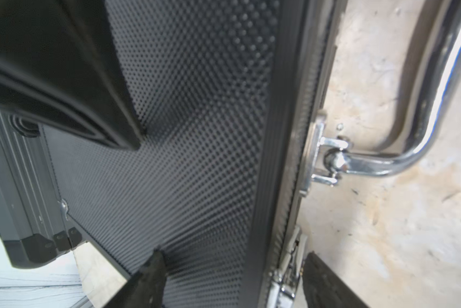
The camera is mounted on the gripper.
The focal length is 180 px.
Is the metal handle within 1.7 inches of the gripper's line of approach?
No

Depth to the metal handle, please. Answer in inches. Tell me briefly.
In this image, the depth of the metal handle is roughly 3.0 inches.

